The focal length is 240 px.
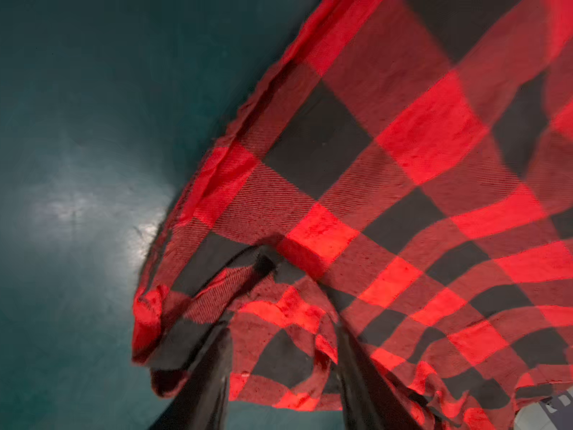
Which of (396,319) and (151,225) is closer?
(151,225)

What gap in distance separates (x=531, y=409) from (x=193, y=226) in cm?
74.6

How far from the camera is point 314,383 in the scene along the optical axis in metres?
0.184

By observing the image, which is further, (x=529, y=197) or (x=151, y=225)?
(x=529, y=197)

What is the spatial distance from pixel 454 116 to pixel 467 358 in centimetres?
25.3

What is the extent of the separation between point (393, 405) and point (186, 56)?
0.403 ft

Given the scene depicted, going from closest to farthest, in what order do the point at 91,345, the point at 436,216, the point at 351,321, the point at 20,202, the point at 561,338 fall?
the point at 20,202 → the point at 91,345 → the point at 436,216 → the point at 351,321 → the point at 561,338

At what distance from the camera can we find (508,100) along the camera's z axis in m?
0.127

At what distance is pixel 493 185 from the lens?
0.500ft

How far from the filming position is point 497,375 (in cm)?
27.9

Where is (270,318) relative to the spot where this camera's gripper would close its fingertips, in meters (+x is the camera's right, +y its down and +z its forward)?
(-0.008, 0.010, 0.054)

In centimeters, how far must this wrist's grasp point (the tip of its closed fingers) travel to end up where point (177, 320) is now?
6.4

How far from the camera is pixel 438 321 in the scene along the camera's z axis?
0.224 meters

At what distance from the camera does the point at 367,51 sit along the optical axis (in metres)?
0.104

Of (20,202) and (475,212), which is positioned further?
(475,212)

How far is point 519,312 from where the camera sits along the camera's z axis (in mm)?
239

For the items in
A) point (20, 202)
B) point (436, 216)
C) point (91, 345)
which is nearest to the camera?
point (20, 202)

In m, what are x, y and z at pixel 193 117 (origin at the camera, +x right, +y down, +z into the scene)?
(-0.038, -0.037, 0.098)

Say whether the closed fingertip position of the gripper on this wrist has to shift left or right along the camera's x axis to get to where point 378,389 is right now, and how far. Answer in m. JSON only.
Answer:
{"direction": "right", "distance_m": 0.027}

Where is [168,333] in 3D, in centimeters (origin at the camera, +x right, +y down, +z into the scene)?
(-6.2, 5.8, 12.7)

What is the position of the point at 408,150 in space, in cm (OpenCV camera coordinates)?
(6.3, -3.2, 12.5)

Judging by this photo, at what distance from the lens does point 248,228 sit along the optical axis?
12.2cm

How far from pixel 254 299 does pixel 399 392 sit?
20.9 centimetres

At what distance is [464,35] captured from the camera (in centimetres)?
10.8

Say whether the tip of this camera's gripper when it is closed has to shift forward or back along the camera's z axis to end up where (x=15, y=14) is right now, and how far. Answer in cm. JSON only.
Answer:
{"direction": "back", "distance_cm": 2.5}

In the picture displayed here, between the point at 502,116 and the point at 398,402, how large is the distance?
0.146 meters

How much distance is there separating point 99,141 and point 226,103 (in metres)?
0.050
